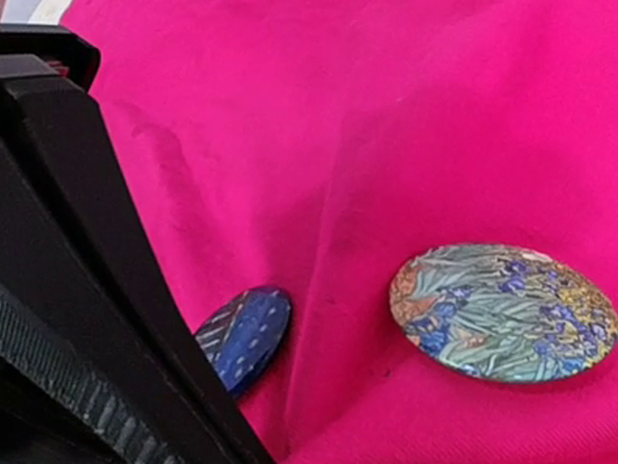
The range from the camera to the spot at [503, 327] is 3 inches.
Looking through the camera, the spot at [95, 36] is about 15 inches away.
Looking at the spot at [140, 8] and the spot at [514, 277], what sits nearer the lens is the spot at [514, 277].
